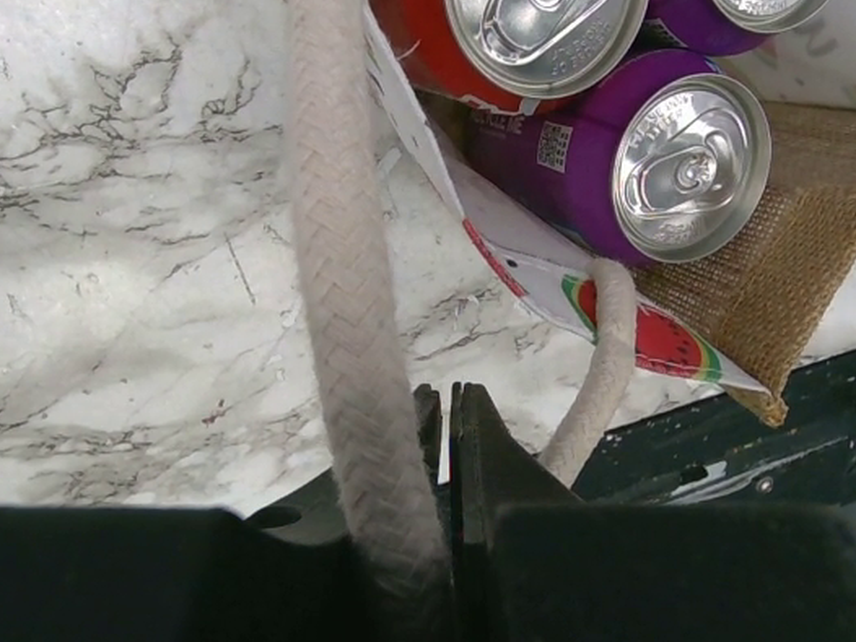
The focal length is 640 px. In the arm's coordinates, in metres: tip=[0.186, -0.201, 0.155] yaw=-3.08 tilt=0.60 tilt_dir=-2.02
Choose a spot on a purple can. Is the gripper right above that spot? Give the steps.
Purple can: pixel (651, 171)
Spot straight below the gripper: (353, 250)
Offset right in the picture ≈ 0.067 m
Offset up in the picture ≈ 0.045 m
Picture right, in the arm's axes = (cos(yaw), sin(yaw)) = (cos(-3.08), sin(-3.08)) = (-0.998, -0.062)
Picture up, in the arm's axes = (-sin(yaw), cos(yaw)) = (0.062, -0.998)
Move = offset right × picture right + offset up × picture up = 0.067 × (-0.998, -0.062) + 0.045 × (0.062, -0.998) = (-0.064, -0.049) m
Goal = tip + move = (0.186, -0.201) + (-0.064, -0.049) = (0.122, -0.250) m
Distance to move = √((-0.064)² + (-0.049)²) = 0.081 m
Lined up (within 0.02 m)? 0.081 ≥ 0.02, so no
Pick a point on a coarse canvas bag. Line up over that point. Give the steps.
Coarse canvas bag: pixel (729, 317)
Spot straight below the gripper: (353, 250)
Offset right in the picture ≈ 0.090 m
Offset up in the picture ≈ 0.003 m
Picture right, in the arm's axes = (cos(yaw), sin(yaw)) = (cos(-3.08), sin(-3.08)) = (-0.998, -0.062)
Picture up, in the arm's axes = (-sin(yaw), cos(yaw)) = (0.062, -0.998)
Move = offset right × picture right + offset up × picture up = 0.090 × (-0.998, -0.062) + 0.003 × (0.062, -0.998) = (-0.090, -0.009) m
Goal = tip + move = (0.186, -0.201) + (-0.090, -0.009) = (0.096, -0.210) m
Distance to move = √((-0.090)² + (-0.009)²) = 0.090 m
Lined up before the move (within 0.02 m)? 0.090 ≥ 0.02, so no
